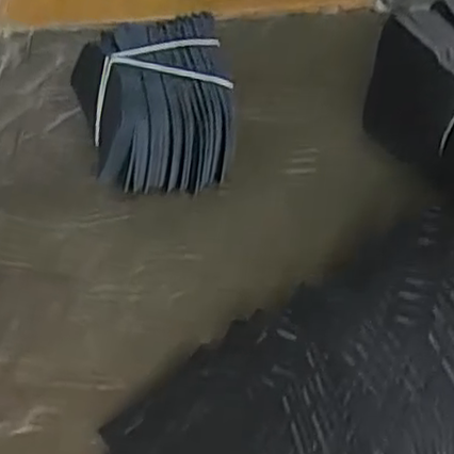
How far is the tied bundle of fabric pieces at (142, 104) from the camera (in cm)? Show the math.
Edge pixels: (149, 23), (149, 194)
True size ≈ 12.9 cm
Size in pixels = 194 − 23 = 171 px
Focal length ≈ 740 px
Distance = focal length × true size ÷ size in pixels = 740 × 12.9 ÷ 171 = 55.8 cm
